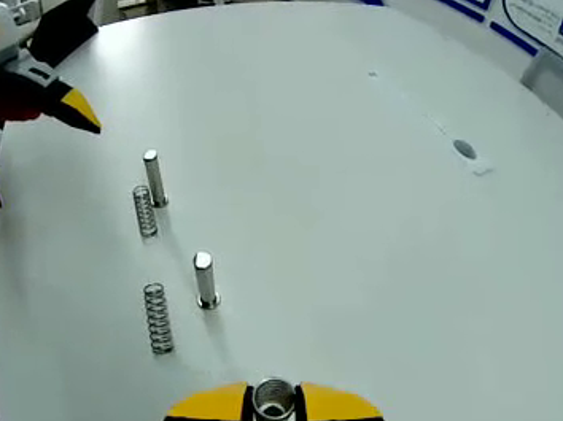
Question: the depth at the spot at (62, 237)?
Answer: 25.8 cm

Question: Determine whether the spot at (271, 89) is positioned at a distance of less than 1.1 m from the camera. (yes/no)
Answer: Yes

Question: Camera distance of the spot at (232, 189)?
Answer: 31.6 cm

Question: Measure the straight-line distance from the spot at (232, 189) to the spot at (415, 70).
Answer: 49.1 cm

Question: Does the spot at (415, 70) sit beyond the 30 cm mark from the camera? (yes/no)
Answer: Yes

